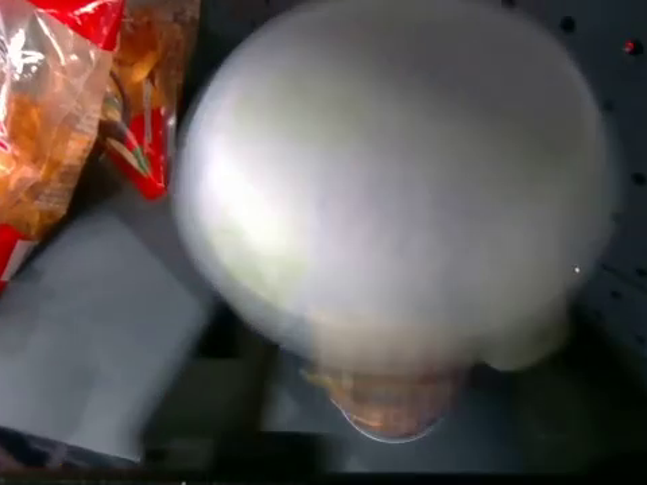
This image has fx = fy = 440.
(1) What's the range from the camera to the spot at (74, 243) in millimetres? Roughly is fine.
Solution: about 338 mm
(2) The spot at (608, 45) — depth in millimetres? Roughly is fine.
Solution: about 162 mm
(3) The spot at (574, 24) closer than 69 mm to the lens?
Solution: no
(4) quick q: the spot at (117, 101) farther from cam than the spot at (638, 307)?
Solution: yes
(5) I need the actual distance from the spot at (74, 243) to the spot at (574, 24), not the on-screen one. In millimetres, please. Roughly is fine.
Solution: about 340 mm
